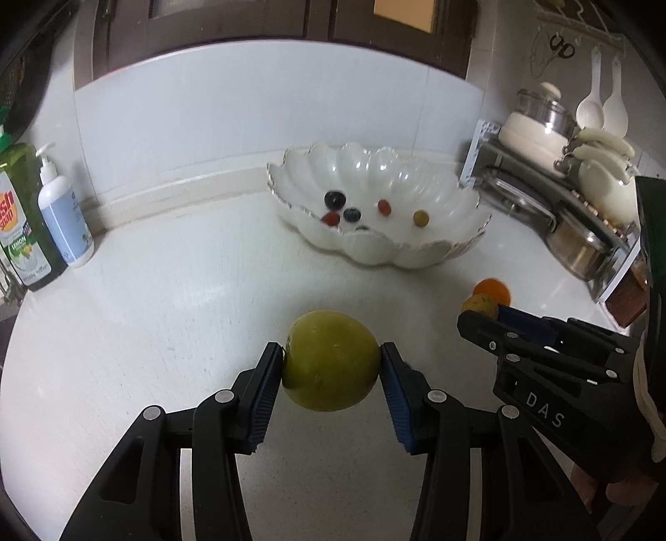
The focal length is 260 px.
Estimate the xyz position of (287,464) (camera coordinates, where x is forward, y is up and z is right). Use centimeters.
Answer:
(13.6, -12.0, -2.8)

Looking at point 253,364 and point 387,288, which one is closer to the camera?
point 253,364

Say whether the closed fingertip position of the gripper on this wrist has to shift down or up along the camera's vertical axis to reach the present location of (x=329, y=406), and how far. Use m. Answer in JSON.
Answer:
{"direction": "down", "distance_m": 0.018}

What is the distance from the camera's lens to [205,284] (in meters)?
0.240

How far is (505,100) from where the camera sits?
0.409 metres

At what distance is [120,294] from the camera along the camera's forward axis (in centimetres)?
21.7

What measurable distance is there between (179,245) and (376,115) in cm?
37.8

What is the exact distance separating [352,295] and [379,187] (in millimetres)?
231

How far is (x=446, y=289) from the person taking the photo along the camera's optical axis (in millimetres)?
264

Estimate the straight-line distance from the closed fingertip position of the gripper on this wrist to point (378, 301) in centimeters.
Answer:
12.3

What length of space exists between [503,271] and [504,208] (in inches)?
10.76

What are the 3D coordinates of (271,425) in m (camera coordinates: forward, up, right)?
(0.155, -0.100, -0.041)

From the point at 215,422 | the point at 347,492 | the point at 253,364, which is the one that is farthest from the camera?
the point at 253,364

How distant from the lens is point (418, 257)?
0.224 meters

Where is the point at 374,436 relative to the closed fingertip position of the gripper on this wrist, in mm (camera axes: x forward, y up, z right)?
(24, -74, 31)

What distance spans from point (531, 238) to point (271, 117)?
52.1 cm

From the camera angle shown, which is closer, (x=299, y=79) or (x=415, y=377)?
(x=415, y=377)

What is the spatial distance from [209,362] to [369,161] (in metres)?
0.376

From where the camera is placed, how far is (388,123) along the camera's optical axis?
0.395 meters

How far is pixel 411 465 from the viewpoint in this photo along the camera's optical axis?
0.138 meters

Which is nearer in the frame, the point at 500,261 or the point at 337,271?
the point at 337,271

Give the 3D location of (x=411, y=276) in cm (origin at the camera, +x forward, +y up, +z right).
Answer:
(27.4, 0.6, 8.9)

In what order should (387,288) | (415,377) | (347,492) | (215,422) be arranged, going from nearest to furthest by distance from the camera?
1. (215,422)
2. (415,377)
3. (347,492)
4. (387,288)

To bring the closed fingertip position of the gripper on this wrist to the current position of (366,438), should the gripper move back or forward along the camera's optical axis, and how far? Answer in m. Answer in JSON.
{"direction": "forward", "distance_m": 0.023}

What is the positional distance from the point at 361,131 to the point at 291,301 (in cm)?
33.4

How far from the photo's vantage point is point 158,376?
16.5 centimetres

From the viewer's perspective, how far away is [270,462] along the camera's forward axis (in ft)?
0.445
